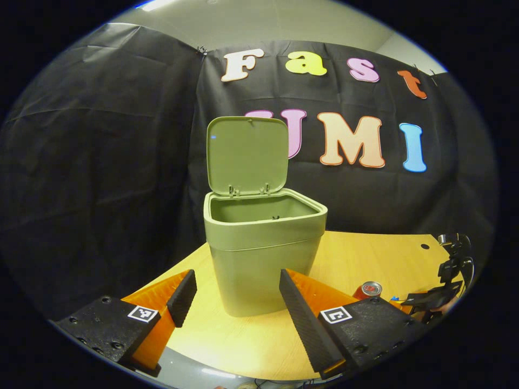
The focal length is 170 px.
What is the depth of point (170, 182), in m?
0.801
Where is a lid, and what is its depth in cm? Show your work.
Pixel: (245, 139)
Edge pixels: (206, 155), (287, 155)
Size in pixels = 287 - 206 = 81 px
True size: about 17.6 cm
Depth = focal length * true size / size in pixels = 170 * 17.6 / 81 = 36.9 cm
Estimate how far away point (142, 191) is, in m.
0.649
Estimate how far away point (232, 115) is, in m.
0.785
